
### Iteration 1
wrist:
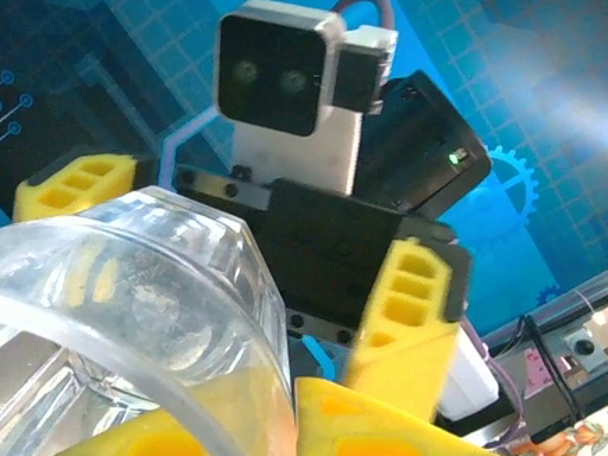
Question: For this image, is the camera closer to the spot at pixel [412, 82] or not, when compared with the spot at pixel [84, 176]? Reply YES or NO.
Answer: NO.

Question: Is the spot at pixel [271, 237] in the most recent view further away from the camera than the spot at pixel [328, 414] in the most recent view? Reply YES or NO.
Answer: YES.

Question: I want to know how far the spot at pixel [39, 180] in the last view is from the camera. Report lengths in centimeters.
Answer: 18.0 centimeters.


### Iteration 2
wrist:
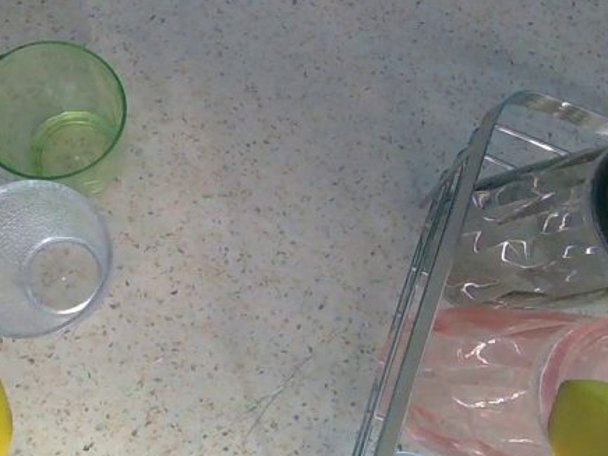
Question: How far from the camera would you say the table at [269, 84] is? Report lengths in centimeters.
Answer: 36.8 centimeters.

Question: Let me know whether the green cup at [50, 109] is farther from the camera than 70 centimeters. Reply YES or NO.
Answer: NO.

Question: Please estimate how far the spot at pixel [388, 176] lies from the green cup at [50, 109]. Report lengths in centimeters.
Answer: 22.2 centimeters.

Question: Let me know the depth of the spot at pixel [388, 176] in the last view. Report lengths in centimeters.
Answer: 37.3 centimeters.

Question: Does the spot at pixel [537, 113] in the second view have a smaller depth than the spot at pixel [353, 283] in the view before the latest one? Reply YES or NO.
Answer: NO.

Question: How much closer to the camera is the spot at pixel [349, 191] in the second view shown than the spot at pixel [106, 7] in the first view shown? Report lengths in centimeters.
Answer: 29.0 centimeters.

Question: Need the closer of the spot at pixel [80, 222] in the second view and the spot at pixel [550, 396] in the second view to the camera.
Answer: The spot at pixel [550, 396] in the second view.

